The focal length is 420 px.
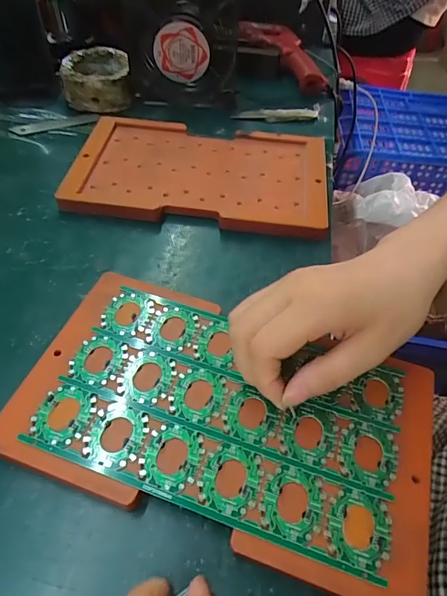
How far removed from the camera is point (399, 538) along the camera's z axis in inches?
8.23

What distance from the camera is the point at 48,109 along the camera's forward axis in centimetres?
47.3

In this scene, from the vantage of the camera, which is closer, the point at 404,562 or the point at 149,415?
the point at 404,562

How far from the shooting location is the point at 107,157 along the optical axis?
1.336 ft

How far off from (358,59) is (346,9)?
0.136 metres

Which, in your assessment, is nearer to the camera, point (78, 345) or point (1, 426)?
point (1, 426)

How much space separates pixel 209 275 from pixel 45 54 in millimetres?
355

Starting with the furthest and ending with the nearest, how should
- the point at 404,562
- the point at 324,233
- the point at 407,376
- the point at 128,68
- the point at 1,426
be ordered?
the point at 128,68 → the point at 324,233 → the point at 407,376 → the point at 1,426 → the point at 404,562

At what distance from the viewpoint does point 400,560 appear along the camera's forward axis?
0.203 meters

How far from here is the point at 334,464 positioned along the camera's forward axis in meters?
0.231

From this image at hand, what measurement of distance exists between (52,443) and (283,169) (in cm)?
31.2

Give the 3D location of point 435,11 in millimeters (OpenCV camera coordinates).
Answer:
(616, -832, 1211)

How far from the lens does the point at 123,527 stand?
0.221 meters

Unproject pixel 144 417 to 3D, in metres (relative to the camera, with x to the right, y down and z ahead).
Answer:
(-0.046, 0.070, 0.244)

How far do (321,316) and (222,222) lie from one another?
17.3 centimetres

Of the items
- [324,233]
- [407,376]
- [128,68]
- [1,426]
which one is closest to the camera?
[1,426]

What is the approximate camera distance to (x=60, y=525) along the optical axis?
0.720 feet

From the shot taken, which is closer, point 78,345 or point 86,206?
point 78,345

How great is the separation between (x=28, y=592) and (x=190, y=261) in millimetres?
233

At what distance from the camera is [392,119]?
1174 millimetres

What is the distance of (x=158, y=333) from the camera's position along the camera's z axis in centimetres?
28.0

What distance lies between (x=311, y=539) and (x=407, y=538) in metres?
0.049

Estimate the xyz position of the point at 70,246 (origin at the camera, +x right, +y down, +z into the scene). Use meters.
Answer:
(-0.127, -0.043, 0.346)
